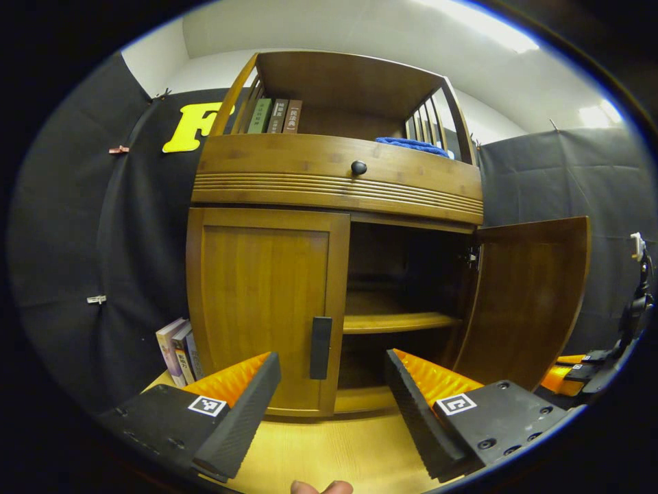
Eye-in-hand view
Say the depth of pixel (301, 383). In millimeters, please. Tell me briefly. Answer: Looks like 365 mm.
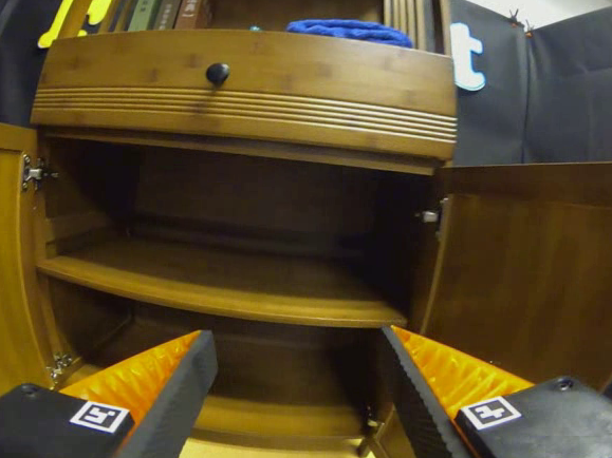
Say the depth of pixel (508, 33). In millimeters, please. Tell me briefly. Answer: Looks like 932 mm.
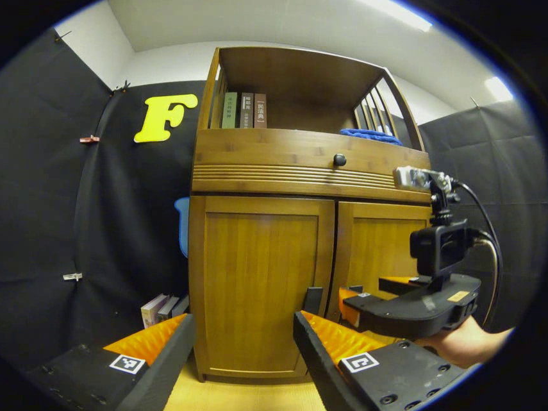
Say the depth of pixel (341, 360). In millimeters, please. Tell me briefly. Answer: Looks like 68 mm.
